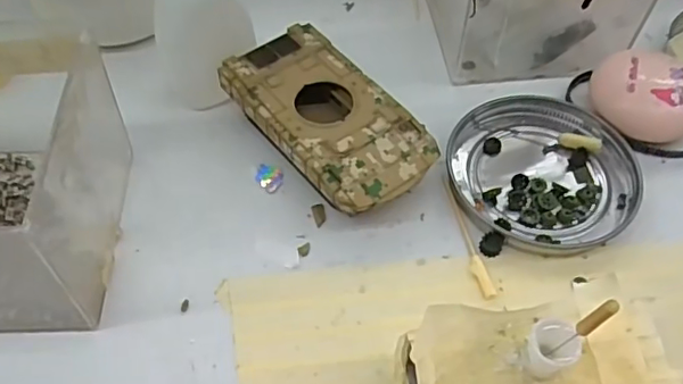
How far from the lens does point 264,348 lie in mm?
231

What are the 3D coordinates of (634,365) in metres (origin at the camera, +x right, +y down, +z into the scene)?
(0.089, 0.053, 0.194)

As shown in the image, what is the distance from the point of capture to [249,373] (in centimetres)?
22.6

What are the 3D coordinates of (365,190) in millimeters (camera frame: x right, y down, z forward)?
(9, -1, 248)

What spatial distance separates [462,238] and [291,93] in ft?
0.307

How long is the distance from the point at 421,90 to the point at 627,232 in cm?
11.3

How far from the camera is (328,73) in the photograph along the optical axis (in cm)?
28.0

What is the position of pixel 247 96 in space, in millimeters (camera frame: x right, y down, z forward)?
(-40, -41, 272)

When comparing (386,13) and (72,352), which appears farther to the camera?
(386,13)

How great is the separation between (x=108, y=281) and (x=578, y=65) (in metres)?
0.237

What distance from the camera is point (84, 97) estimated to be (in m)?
0.223

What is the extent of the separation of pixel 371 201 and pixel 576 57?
5.80 inches

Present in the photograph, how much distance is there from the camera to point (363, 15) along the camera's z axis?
0.341 m

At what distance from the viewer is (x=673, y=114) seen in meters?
0.274

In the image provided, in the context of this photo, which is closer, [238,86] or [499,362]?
[499,362]

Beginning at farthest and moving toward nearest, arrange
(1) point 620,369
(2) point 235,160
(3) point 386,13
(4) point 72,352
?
(3) point 386,13, (2) point 235,160, (4) point 72,352, (1) point 620,369

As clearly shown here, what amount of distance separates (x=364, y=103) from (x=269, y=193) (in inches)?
2.18

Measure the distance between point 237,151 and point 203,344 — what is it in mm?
91

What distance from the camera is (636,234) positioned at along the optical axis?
0.261m

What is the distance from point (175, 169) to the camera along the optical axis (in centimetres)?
27.9

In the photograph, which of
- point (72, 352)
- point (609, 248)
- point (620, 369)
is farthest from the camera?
point (609, 248)

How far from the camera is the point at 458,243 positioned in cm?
25.7

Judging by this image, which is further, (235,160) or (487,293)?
(235,160)
